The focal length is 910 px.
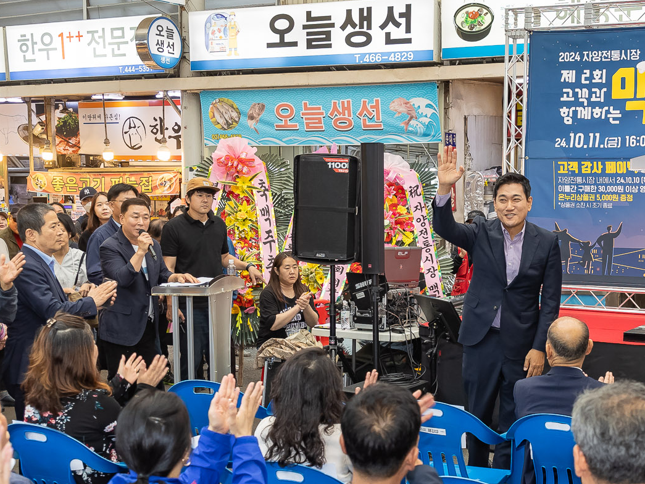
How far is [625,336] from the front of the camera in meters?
5.50

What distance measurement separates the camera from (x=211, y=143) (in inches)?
455

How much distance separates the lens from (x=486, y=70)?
9.60m

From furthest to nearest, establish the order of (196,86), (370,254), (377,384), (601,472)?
1. (196,86)
2. (370,254)
3. (377,384)
4. (601,472)

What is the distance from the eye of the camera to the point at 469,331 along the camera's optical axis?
16.2 ft

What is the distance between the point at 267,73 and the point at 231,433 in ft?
28.9

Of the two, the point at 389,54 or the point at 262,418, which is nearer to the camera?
the point at 262,418

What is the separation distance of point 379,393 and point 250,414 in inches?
22.4

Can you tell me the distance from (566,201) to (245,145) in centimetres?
465

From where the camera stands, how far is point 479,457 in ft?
14.6

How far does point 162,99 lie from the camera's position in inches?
526

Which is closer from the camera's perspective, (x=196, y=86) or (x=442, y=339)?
(x=442, y=339)

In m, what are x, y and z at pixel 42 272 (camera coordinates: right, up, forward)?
(-1.52, -0.18, 5.31)

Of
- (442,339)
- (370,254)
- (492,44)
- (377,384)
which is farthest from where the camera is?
(492,44)

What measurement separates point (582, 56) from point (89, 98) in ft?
28.5

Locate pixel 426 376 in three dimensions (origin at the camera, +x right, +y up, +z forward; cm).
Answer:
(81, -105, 700)

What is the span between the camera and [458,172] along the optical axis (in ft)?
15.2

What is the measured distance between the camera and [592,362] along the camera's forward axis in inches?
209

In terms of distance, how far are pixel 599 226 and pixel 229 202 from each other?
444cm

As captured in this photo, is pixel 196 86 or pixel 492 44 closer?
pixel 492 44

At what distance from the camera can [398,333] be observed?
7338 mm

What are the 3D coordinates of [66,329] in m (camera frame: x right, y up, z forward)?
(-0.99, -0.35, 3.75)

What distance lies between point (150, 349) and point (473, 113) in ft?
17.5
